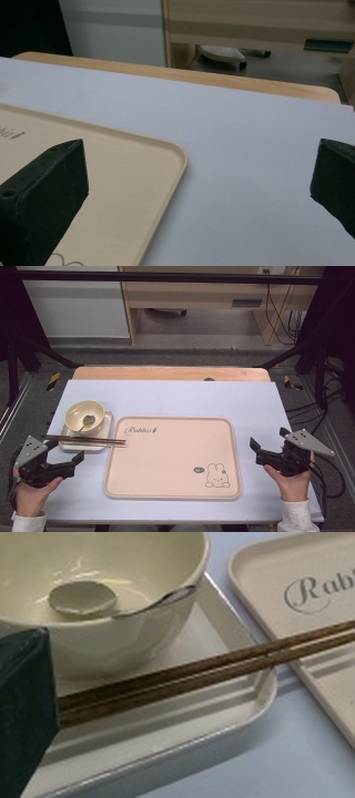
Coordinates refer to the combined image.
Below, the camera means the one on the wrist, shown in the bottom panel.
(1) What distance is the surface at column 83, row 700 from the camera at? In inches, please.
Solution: Close to 8.0 in.
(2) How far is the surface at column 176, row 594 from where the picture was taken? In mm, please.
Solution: Close to 181 mm.
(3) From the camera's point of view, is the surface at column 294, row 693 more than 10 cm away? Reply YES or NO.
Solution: YES
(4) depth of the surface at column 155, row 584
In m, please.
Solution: 0.258 m, roughly.
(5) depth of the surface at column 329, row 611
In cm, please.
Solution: Its depth is about 27.0 cm.
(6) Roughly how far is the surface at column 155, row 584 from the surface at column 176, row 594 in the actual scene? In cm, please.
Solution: Estimated: 8.0 cm.
